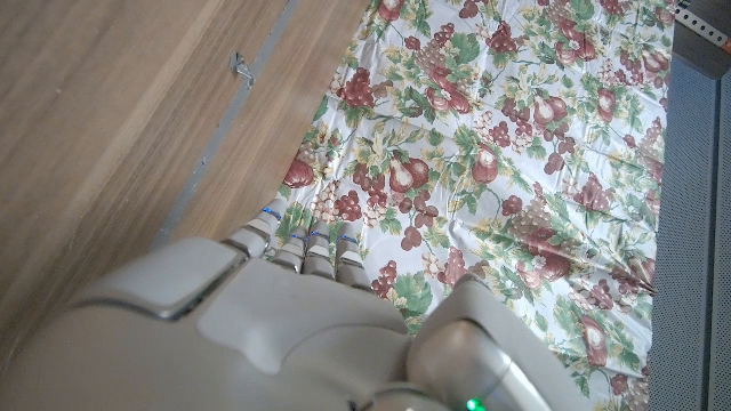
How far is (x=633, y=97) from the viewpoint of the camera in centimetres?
68.0

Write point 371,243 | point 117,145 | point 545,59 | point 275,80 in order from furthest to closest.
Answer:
point 545,59 → point 371,243 → point 275,80 → point 117,145

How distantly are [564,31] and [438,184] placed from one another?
576mm

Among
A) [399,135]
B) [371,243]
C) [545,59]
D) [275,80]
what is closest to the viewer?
[275,80]

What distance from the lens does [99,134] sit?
0.131 meters

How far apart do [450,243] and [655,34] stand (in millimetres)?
888

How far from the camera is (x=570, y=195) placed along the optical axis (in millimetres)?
606

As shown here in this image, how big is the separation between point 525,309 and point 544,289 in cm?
8.2

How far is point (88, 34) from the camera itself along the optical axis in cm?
11.0

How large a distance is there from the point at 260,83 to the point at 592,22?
96.4 centimetres

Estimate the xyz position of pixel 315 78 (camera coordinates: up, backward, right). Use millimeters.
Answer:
(213, -436, -77)

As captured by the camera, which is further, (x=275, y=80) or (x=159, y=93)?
(x=275, y=80)

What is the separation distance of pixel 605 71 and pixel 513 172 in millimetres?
448

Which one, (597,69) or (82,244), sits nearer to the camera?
(82,244)

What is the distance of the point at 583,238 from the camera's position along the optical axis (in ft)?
1.849

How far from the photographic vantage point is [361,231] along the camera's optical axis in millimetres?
506

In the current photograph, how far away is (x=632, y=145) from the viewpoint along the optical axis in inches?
25.47

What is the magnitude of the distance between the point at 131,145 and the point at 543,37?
905mm

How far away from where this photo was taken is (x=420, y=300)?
48.0 cm

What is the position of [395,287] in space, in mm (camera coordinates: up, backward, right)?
(-132, -479, 67)

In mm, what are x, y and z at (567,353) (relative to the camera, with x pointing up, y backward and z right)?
(-260, -503, 410)

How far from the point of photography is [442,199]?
0.557m
